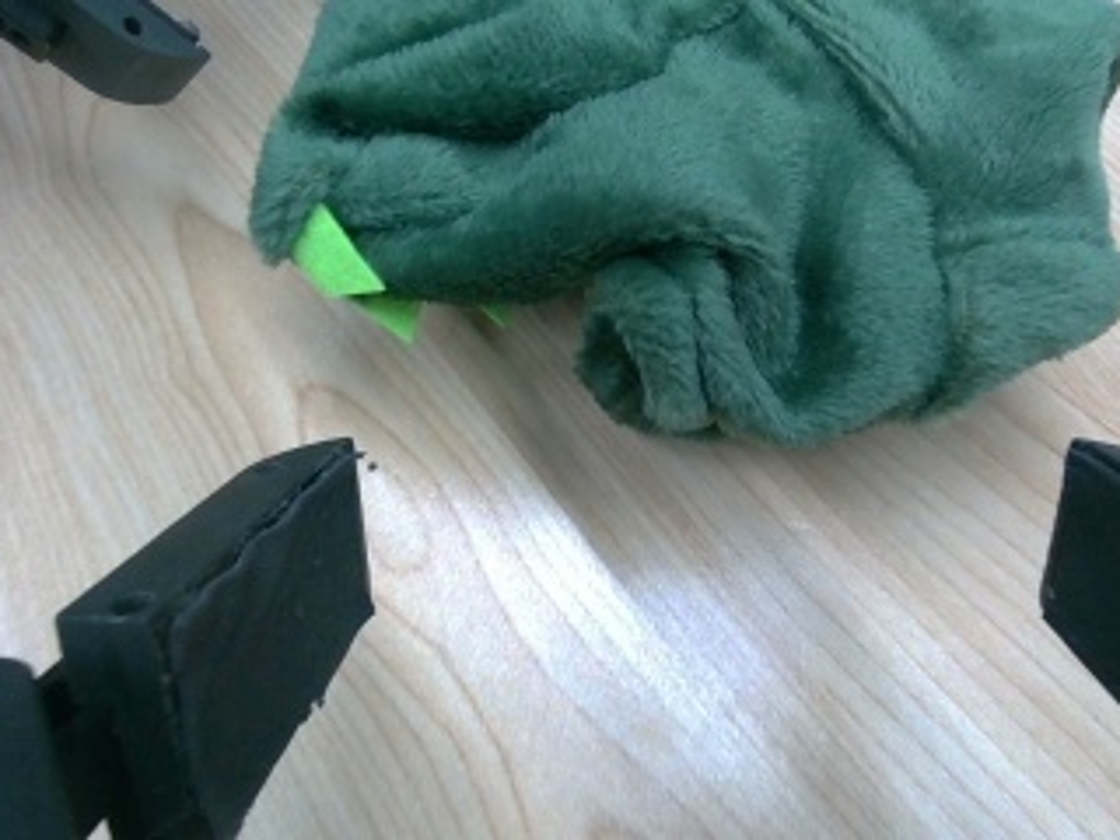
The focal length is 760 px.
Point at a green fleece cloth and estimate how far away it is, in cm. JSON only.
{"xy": [796, 173], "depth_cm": 11.6}
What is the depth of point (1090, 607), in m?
0.087
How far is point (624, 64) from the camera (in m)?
0.120
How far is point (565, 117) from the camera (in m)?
0.116
